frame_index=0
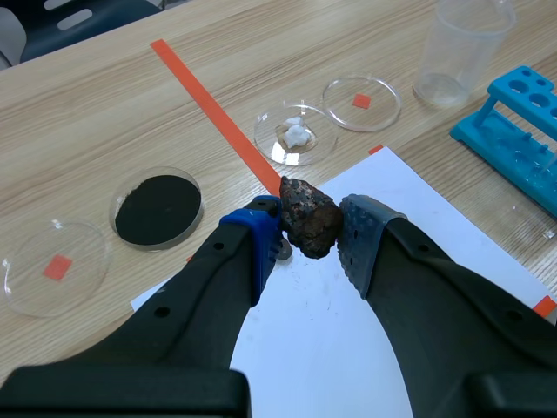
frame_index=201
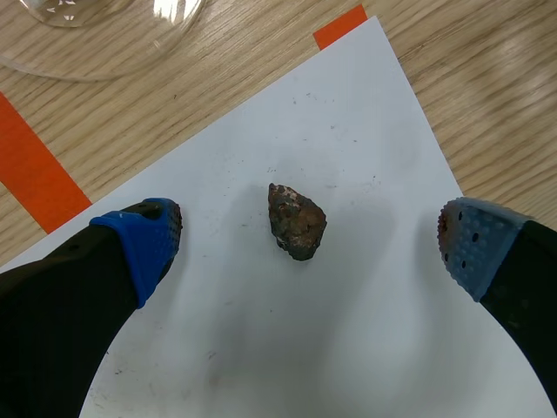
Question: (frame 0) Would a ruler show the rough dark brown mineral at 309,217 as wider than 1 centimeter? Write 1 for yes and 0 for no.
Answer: 1

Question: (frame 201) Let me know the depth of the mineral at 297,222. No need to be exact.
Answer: ~12 centimeters.

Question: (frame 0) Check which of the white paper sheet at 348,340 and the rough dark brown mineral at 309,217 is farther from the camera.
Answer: The white paper sheet.

